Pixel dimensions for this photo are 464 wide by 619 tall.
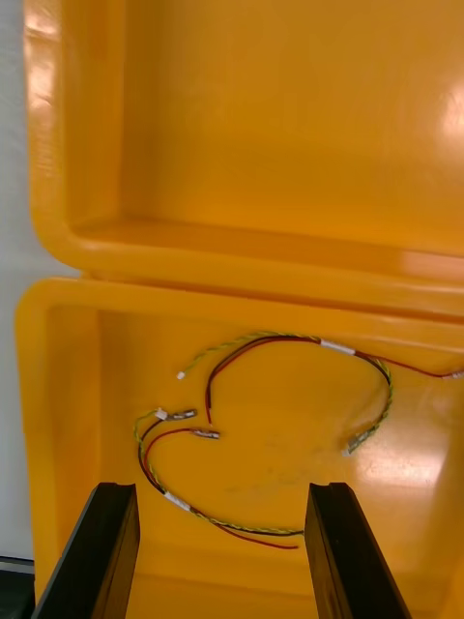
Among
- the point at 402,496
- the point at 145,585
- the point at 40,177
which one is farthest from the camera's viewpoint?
the point at 145,585

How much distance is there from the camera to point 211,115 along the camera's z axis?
0.212 metres

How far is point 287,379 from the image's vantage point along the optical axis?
0.264 meters

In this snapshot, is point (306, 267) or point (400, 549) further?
point (400, 549)

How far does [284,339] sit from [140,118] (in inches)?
6.30

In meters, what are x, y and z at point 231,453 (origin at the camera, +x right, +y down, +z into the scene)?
(0.006, 0.108, 0.285)

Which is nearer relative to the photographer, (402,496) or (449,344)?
(449,344)

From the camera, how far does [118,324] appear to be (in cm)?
25.5

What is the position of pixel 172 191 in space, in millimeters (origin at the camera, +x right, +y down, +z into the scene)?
(-31, -70, 227)

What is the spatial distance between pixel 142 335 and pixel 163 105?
14.0 centimetres

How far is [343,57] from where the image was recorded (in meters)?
0.200

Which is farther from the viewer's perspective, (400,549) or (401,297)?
(400,549)

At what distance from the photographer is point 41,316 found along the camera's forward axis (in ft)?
0.607

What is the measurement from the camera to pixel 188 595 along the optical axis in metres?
0.326

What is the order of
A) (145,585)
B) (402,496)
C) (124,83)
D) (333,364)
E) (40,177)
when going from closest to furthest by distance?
(40,177), (124,83), (333,364), (402,496), (145,585)

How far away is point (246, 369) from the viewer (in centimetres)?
26.3

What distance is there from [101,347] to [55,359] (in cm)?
6.3

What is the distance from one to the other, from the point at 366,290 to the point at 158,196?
0.431 ft

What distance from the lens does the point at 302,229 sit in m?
0.231

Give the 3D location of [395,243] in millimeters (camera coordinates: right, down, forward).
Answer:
(105, -40, 232)

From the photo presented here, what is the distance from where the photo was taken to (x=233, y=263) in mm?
175

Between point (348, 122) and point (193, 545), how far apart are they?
0.335 meters

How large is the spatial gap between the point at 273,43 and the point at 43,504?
0.291m
